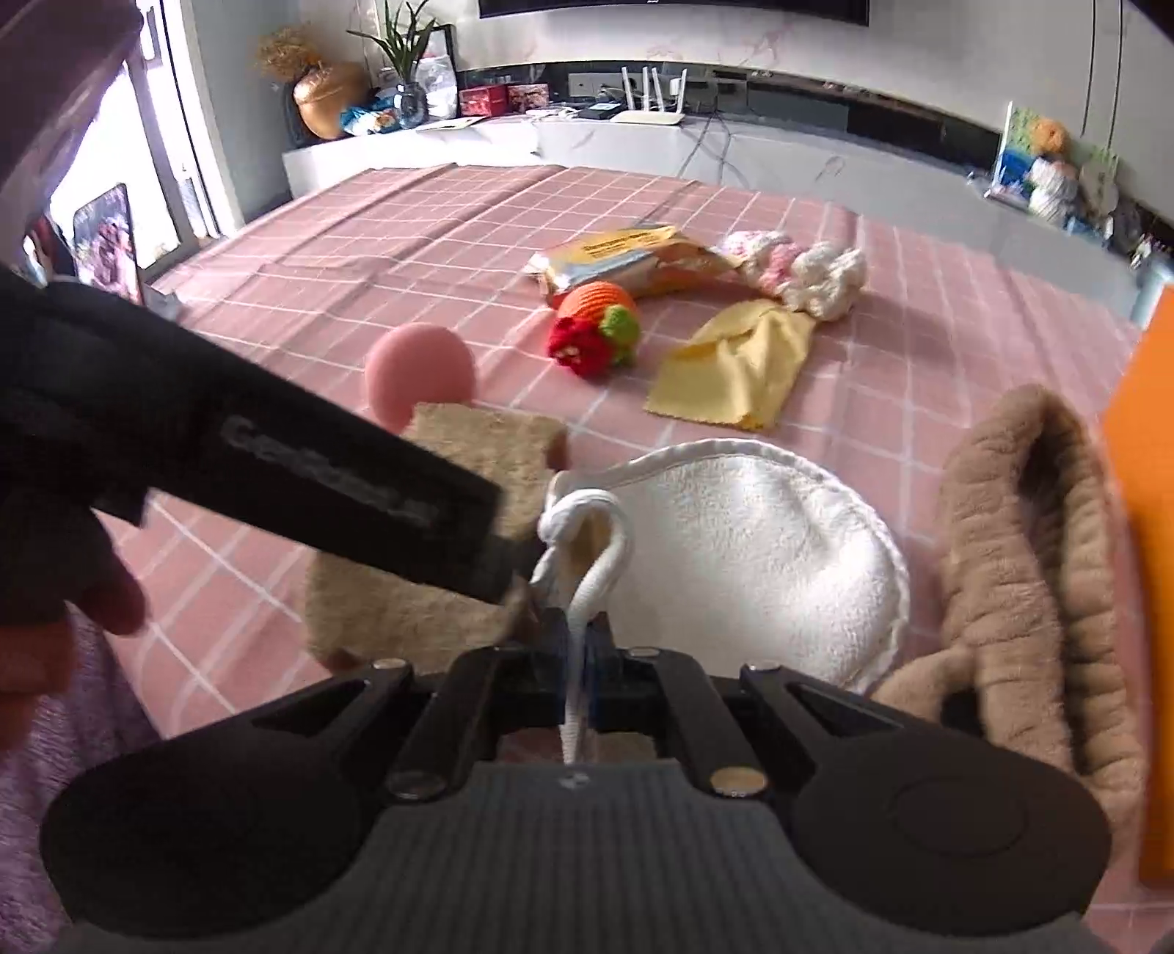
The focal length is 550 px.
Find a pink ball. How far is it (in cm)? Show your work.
Pixel: (417, 362)
Endpoints: (366, 394), (468, 348)
Apparent size = √((468 − 366)² + (394 − 348)²) = 112 px
True size ≈ 5.1 cm
Distance = focal length × true size ÷ apparent size = 550 × 5.1 ÷ 112 = 25.0 cm
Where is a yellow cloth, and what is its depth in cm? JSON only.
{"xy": [735, 372], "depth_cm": 26.5}
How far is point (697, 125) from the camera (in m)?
1.23
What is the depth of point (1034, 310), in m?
0.34
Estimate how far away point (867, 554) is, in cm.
17.9
